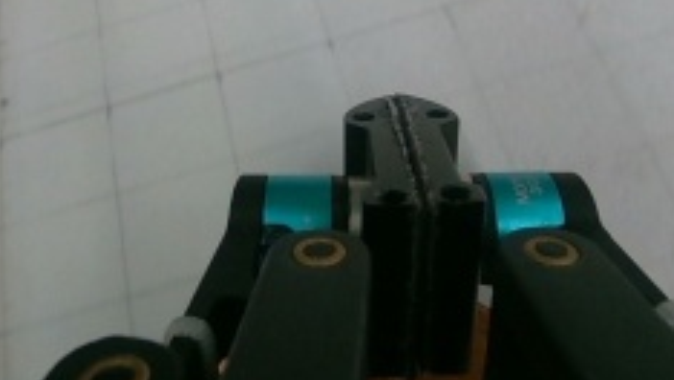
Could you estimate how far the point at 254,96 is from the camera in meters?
0.12

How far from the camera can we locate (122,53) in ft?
0.43

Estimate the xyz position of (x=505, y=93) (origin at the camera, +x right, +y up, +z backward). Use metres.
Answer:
(0.031, 0.018, -0.115)

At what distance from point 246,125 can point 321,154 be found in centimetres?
1.6

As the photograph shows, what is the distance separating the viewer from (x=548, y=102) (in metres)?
0.11

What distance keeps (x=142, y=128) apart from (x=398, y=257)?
0.233 ft

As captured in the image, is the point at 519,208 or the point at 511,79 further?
the point at 511,79

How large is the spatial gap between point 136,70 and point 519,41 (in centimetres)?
7.7

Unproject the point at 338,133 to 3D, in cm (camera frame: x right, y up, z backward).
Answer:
(0.0, 1.1, -11.7)

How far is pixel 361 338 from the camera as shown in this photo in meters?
0.06

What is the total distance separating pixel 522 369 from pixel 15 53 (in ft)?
0.40

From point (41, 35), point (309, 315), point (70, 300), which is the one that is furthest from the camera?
point (41, 35)

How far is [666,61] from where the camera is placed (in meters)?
0.11

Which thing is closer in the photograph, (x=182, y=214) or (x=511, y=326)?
(x=511, y=326)

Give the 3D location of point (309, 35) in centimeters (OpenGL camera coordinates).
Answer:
(-0.6, 3.1, -12.5)

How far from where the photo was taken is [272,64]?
12.4 cm

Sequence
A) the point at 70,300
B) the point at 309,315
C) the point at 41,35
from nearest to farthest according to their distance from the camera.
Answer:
the point at 309,315 < the point at 70,300 < the point at 41,35

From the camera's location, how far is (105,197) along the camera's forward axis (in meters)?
0.12

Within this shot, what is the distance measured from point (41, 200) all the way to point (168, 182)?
2.6 cm

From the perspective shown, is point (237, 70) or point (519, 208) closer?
point (519, 208)

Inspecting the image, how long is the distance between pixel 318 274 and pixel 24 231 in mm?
81

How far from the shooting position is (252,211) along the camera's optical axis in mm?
75

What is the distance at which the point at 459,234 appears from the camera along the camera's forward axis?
72 mm
